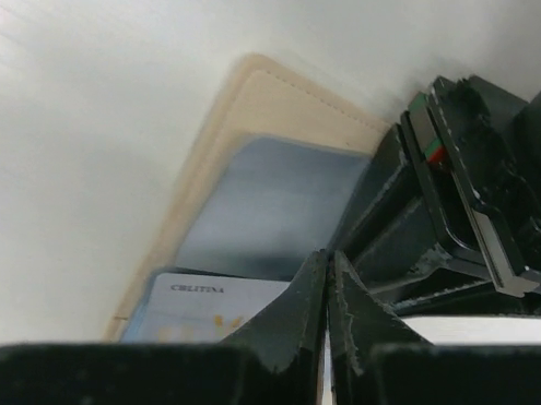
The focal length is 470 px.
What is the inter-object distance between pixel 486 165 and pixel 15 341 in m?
0.155

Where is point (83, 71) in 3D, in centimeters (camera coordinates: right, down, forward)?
(-4.9, -3.5, 13.3)

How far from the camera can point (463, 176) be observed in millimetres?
119

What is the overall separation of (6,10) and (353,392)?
0.403ft

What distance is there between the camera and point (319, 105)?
157mm

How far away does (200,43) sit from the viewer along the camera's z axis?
0.139m

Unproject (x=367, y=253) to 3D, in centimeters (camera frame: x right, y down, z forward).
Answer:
(3.4, 1.7, 15.8)

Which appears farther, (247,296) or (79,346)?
(247,296)

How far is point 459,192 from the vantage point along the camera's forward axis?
0.131 meters

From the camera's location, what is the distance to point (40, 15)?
12.5 cm

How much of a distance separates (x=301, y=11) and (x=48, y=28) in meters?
0.068

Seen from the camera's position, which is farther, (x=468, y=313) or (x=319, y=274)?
(x=468, y=313)

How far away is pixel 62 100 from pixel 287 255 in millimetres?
87

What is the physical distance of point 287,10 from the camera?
142 millimetres

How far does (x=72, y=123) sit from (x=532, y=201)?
0.124 m

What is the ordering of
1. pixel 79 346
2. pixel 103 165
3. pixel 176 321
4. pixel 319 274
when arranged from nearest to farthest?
pixel 79 346 → pixel 319 274 → pixel 103 165 → pixel 176 321

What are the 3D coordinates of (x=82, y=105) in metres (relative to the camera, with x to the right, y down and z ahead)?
(-0.051, -0.027, 0.137)

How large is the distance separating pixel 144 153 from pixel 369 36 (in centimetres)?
8.1

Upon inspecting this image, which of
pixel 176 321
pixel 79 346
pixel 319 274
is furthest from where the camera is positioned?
pixel 176 321

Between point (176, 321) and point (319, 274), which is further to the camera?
point (176, 321)

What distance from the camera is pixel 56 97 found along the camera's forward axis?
0.439ft

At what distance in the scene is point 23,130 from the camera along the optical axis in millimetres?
135

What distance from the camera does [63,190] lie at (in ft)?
0.477
